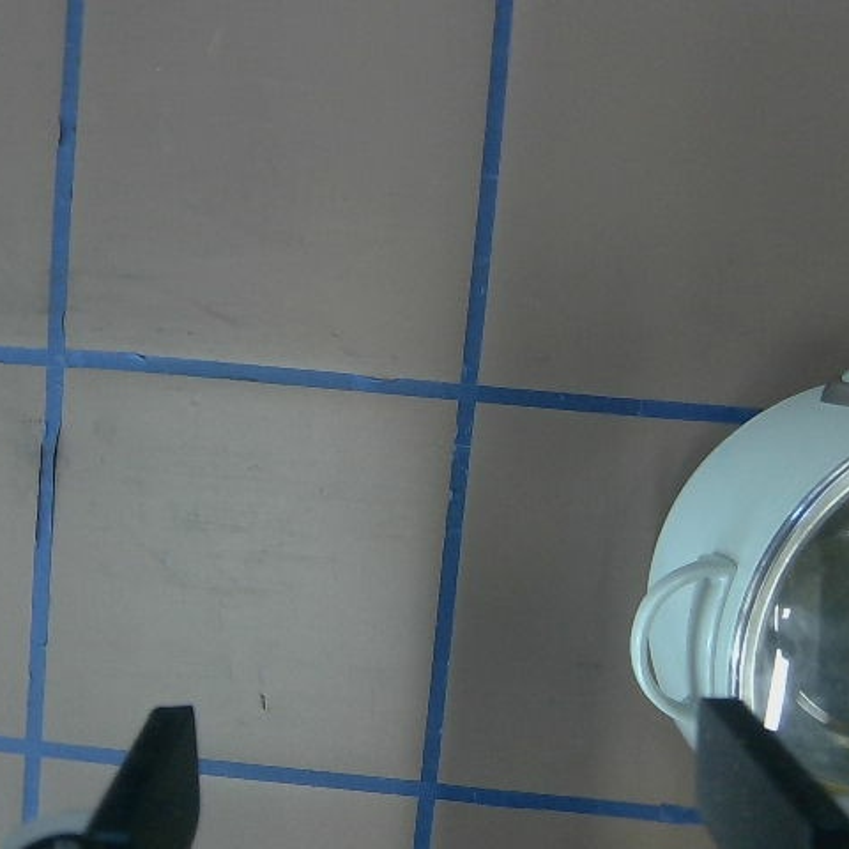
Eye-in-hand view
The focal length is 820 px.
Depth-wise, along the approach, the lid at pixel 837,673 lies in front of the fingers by 0.262 meters.
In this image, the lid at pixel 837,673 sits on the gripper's right.
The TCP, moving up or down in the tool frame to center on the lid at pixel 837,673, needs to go 0.101 meters down.
